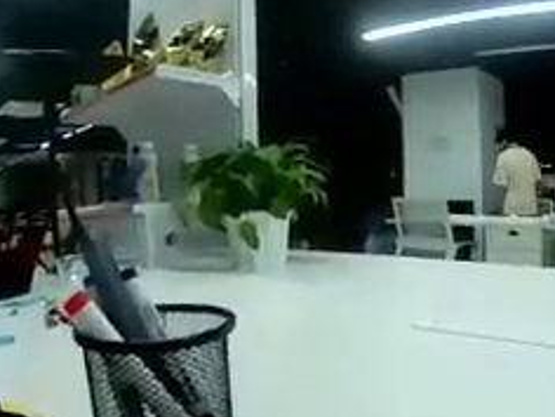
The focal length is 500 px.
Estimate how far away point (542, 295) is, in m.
0.761
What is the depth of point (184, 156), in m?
1.460
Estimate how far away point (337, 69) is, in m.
5.512
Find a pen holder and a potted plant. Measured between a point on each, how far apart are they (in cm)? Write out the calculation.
Pen holder: at (161, 392), depth ≈ 22.7 cm
Potted plant: at (248, 187), depth ≈ 106.9 cm
Difference in the image plane ≈ 26.2 cm
Depth difference = 106.9 - 22.7 = 84.2 cm
Straight-line distance = sqrt(difference in the image plane^2 + depth difference^2) = sqrt(26.2^2 + 84.2^2) = 88.2 cm
